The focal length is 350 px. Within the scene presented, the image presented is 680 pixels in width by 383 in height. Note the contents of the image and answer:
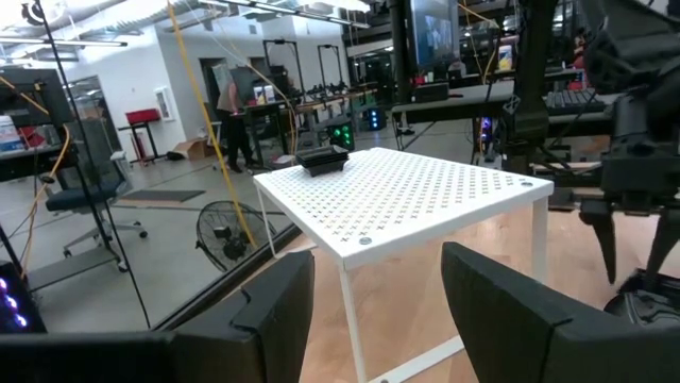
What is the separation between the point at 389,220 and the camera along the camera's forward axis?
0.906 ft

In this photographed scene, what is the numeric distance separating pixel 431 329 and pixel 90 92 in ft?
16.634

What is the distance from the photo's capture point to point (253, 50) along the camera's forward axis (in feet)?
13.372

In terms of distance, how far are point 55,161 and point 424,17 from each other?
1.825 m

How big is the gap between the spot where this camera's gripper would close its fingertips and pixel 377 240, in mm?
135

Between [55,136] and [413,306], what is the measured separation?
6.306 feet

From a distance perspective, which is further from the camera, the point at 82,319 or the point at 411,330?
the point at 82,319

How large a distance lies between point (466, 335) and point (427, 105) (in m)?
1.142

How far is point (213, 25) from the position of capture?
12.962ft

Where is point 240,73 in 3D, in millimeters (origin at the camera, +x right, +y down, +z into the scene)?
(-1053, -1245, 3530)

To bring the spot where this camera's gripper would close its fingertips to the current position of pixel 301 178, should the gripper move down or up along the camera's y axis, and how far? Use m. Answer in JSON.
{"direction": "up", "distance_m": 0.041}

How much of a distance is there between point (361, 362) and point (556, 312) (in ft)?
0.786

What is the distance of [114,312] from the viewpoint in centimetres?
196.1

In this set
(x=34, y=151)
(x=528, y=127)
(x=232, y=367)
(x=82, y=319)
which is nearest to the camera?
(x=232, y=367)

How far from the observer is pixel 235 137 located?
364.8 centimetres

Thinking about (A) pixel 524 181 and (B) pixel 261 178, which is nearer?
(A) pixel 524 181

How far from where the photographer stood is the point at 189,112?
438.9 cm

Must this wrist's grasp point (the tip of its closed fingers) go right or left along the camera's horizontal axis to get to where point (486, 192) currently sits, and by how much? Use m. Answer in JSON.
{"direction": "right", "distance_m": 0.118}

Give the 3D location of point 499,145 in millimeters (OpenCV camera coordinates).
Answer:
(315, -100, 688)

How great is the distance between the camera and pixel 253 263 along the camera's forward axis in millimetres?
533

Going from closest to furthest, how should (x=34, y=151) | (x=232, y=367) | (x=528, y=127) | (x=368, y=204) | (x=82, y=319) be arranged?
(x=232, y=367) < (x=368, y=204) < (x=528, y=127) < (x=34, y=151) < (x=82, y=319)

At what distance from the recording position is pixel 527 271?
415mm

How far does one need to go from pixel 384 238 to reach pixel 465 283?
0.517 feet

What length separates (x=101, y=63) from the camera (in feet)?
13.382

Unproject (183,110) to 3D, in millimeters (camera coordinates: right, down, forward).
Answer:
(-2035, -1081, 4365)

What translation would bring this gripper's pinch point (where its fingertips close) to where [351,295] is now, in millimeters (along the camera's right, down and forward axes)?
(-4, 54, 142)
